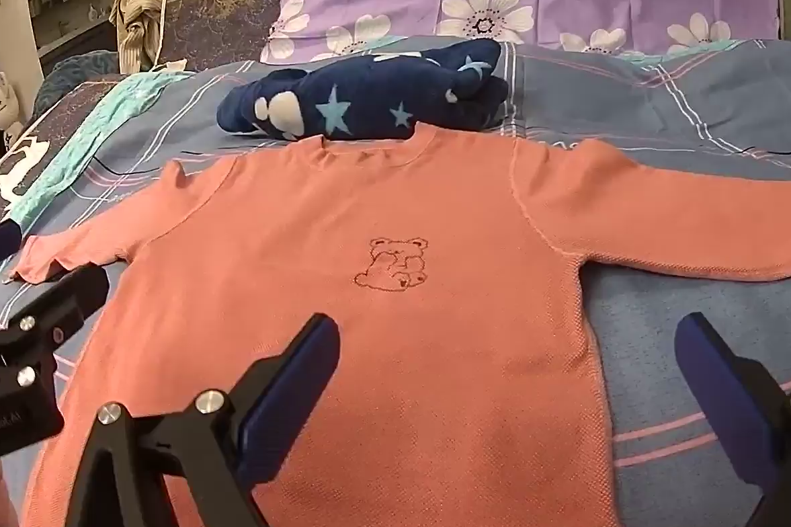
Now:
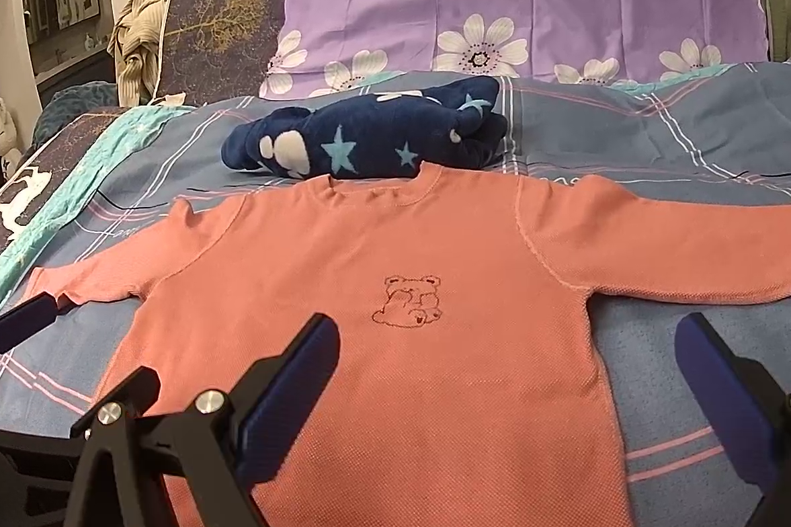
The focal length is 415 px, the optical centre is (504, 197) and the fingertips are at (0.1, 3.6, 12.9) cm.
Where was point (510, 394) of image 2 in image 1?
[493, 365]
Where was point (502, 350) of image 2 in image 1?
[488, 318]
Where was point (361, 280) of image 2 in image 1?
[347, 241]
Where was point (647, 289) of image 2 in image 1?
[644, 259]
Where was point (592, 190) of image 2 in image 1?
[591, 155]
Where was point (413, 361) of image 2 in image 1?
[394, 327]
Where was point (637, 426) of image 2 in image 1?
[627, 407]
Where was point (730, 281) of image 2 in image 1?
[731, 257]
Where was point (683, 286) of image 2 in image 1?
[682, 258]
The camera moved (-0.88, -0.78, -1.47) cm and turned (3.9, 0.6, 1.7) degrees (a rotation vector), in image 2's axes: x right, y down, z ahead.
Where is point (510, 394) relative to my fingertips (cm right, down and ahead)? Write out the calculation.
Match in image 1: (493, 365)
Lens distortion: too large to triangulate
Depth by eye ≈ 22.0 cm
Right of the camera ≈ 0.3 cm
Down from the camera ≈ 11.3 cm
From the fingertips = (right, down, depth) - fingertips = (0.3, 11.3, 22.0) - (0.1, 3.6, 12.9) = (0.2, 7.7, 9.1) cm
Is that point where the fingertips would close? no
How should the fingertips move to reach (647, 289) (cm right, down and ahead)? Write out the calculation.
Match in image 1: (644, 259)
Lens distortion: small
With the camera's turn undone = (644, 259) rotated by (-3.9, -0.6, -1.7) degrees = (643, 284)
Parallax in y = 284 - 289 = -5 px, too small to triangulate
Depth by eye ≈ 26.9 cm
Right of the camera ≈ 9.8 cm
Down from the camera ≈ 6.3 cm
From the fingertips = (right, down, depth) - fingertips = (9.8, 6.3, 26.9) - (0.1, 3.6, 12.9) = (9.7, 2.7, 14.0) cm
Is that point where the fingertips would close? no
